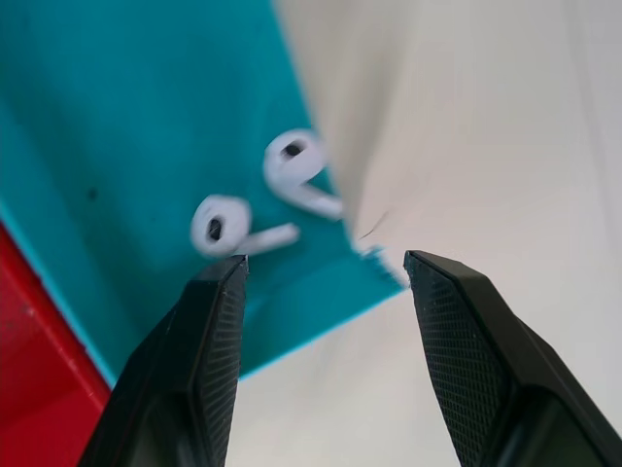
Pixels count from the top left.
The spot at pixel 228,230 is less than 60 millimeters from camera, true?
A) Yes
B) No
B
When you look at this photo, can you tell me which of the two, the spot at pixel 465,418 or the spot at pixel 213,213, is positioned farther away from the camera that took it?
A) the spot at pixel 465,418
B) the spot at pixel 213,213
B
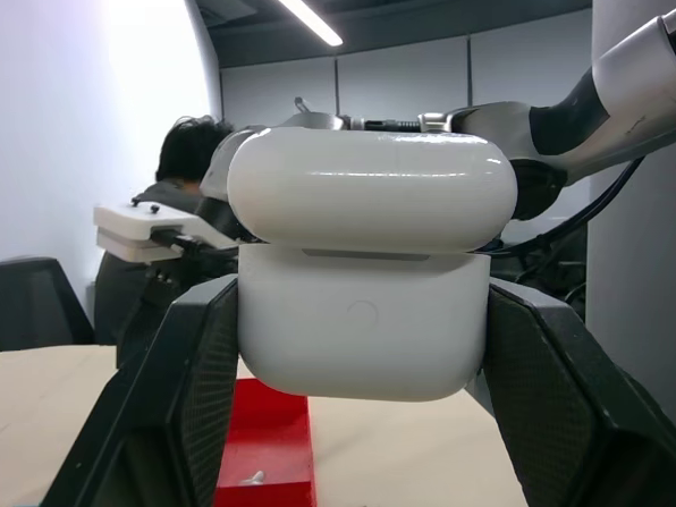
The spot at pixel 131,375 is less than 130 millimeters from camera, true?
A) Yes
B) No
A
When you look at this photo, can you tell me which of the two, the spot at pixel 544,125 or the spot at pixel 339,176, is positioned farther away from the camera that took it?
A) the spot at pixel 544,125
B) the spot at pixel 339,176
A
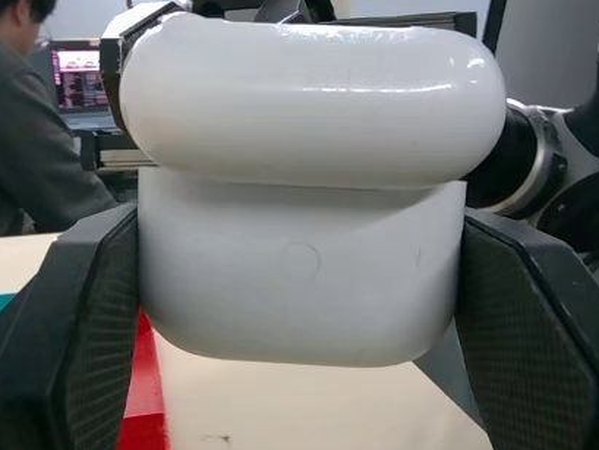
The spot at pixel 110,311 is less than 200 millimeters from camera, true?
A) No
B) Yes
B
